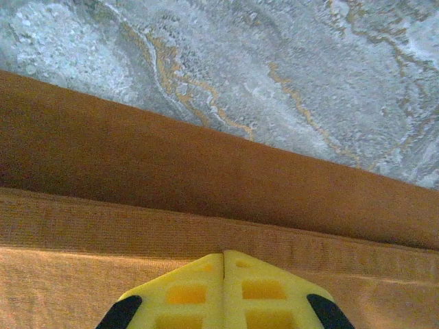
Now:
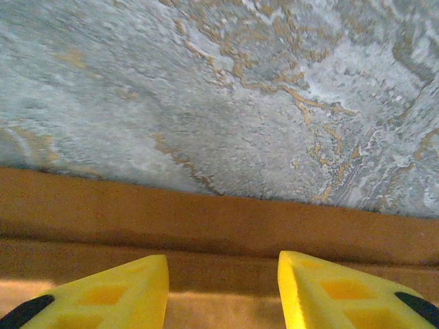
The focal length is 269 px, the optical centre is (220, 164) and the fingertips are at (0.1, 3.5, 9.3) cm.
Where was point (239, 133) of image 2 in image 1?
[342, 74]
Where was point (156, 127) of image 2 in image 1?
[272, 56]
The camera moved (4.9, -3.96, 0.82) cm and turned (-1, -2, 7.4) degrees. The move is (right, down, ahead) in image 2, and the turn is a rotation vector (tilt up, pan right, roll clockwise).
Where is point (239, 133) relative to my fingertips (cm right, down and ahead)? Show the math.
Match in image 1: (342, 74)
Lens distortion: small
Corrected for the turn = (342, 74) rotated by (1, 2, -7.4) degrees = (341, 51)
Parallax in x = 341 - 239 = 102 px
Pixels from centre = 341 - 220 = 121 px
Depth = (focal length × move right - pixels from centre × move ahead) / parallax = (269 × 4.9 - 121 × 0.82) / 102 = (1318.1 - 99.22) / 102 = 1218.88 / 102 = 11.9 cm
Right of the camera = (x - centre x) × depth / focal length = (239 - 220) × 11.9 / 269 = 0.8 cm
Down from the camera = (y - centre y) × depth / focal length = (133 - 164) × 11.9 / 269 = -1.4 cm
From the fingertips = (right, down, depth) - fingertips = (0.8, -1.4, 11.9) - (0.1, 3.5, 9.3) = (0.7, -4.9, 2.6) cm
Between the fingers? no
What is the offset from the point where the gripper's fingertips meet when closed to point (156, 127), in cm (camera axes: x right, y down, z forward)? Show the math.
Match in image 1: (272, 56)
Lens distortion: small
Corrected for the turn = (272, 56) rotated by (1, 2, -7.4) degrees = (267, 43)
Parallax in x = 267 - 156 = 111 px
Pixels from centre = 267 - 220 = 47 px
Depth = (focal length × move right - pixels from centre × move ahead) / parallax = (269 × 4.9 - 47 × 0.82) / 111 = (1318.1 - 38.54) / 111 = 1279.56 / 111 = 11.5 cm
Right of the camera = (x - centre x) × depth / focal length = (156 - 220) × 11.5 / 269 = -2.7 cm
Down from the camera = (y - centre y) × depth / focal length = (127 - 164) × 11.5 / 269 = -1.6 cm
From the fingertips = (right, down, depth) - fingertips = (-2.7, -1.6, 11.5) - (0.1, 3.5, 9.3) = (-2.8, -5.1, 2.2) cm
Between the fingers? no
